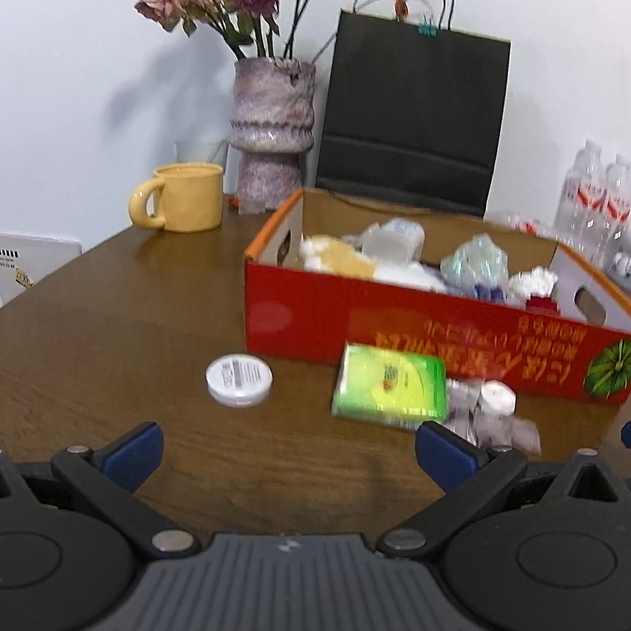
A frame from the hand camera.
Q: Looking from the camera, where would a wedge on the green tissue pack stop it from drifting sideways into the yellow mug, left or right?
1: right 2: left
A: 2
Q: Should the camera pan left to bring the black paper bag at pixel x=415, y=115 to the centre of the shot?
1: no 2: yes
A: 1
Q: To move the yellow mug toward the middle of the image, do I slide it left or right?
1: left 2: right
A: 2
